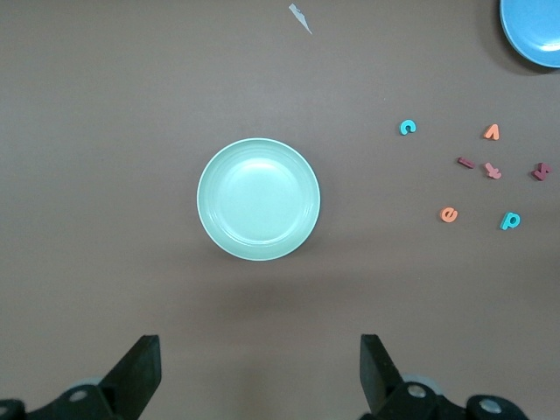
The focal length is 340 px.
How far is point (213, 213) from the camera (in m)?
0.555
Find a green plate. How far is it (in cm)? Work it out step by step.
Pixel: (257, 196)
Opposite edges: (197, 199), (319, 199)
Apparent size = 319 − 197 = 122 px
True size ≈ 19.6 cm
Depth = focal length × true size ÷ apparent size = 340 × 19.6 ÷ 122 = 54.6 cm
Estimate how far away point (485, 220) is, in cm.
57.7
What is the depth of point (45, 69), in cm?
53.5
